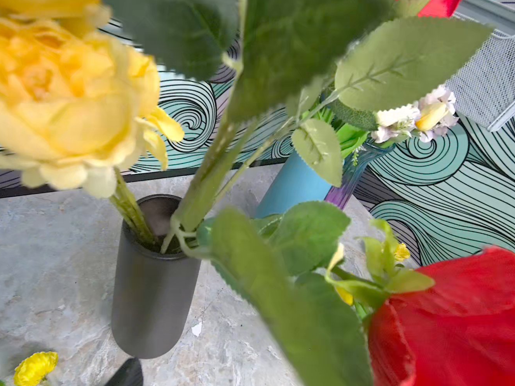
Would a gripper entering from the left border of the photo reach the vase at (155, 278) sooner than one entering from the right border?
Yes
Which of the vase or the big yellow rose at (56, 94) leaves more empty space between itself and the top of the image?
The vase
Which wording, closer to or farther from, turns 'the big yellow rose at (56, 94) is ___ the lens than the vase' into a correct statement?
Closer to
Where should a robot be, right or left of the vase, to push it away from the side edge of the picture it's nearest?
Left
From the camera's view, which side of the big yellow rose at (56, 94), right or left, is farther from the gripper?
Left
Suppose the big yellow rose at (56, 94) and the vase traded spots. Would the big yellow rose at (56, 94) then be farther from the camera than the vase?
Yes
